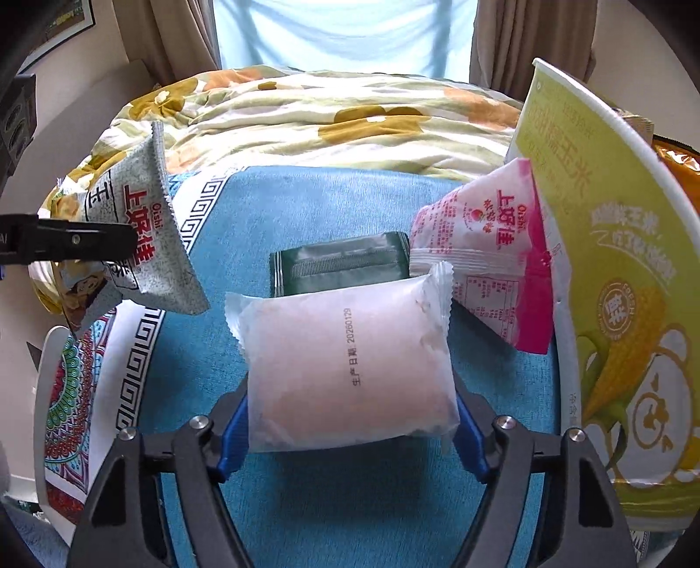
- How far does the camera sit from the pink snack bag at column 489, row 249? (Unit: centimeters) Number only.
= 10.7
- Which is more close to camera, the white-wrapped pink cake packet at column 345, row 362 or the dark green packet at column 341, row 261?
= white-wrapped pink cake packet
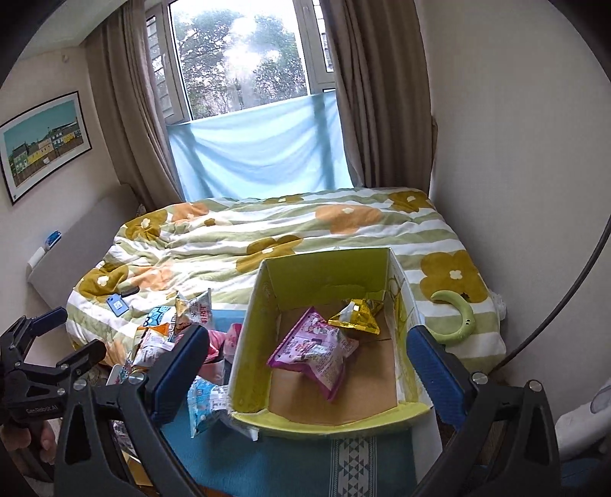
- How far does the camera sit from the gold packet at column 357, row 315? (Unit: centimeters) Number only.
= 36.2
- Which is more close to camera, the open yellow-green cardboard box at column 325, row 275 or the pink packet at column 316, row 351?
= pink packet
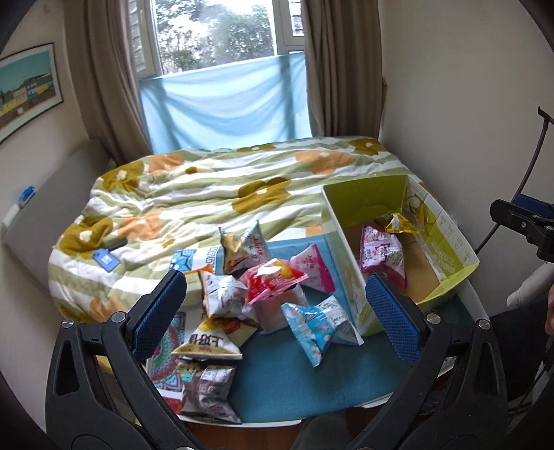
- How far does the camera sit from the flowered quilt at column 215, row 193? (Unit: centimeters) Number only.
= 94.6
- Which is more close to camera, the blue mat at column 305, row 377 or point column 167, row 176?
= blue mat at column 305, row 377
